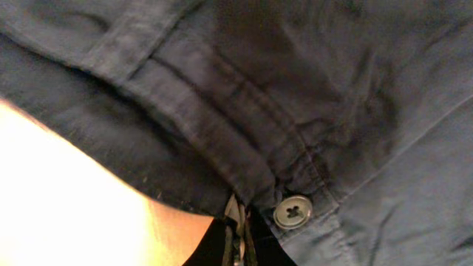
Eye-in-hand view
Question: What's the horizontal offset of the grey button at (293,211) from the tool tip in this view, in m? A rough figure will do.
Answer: 0.03 meters right

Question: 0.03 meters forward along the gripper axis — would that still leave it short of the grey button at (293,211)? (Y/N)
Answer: N

